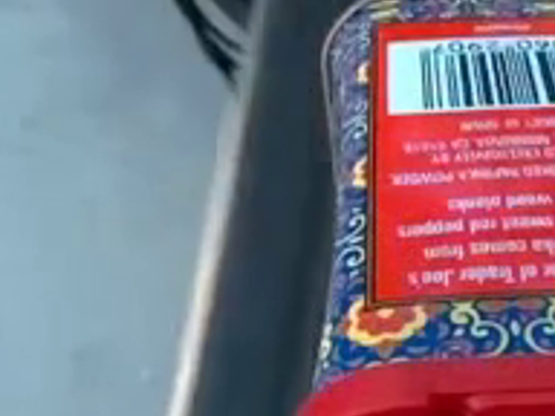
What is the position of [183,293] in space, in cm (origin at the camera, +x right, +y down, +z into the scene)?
(-11.1, 10.7, 119.3)

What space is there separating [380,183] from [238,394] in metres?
0.118

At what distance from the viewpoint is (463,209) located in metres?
0.093

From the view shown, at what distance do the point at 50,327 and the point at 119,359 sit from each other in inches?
4.01

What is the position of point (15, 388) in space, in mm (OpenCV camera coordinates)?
(-323, 231, 1240)

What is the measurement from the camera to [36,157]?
1282 mm

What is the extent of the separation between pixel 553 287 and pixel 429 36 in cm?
5.0

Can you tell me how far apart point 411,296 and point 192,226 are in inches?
44.21

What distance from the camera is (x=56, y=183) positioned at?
1268 millimetres

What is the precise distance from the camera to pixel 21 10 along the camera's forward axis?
1.322 meters

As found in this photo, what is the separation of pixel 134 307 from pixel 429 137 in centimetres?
112.8

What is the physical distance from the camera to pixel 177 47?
124.4cm

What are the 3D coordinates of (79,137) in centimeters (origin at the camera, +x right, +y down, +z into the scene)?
(-24.1, -8.5, 126.7)

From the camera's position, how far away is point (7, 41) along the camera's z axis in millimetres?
1322

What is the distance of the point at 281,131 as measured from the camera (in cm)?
21.3

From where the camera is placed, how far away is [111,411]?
1.195 metres

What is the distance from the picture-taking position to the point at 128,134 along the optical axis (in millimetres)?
1247

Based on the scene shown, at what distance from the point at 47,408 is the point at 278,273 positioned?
1.066 metres
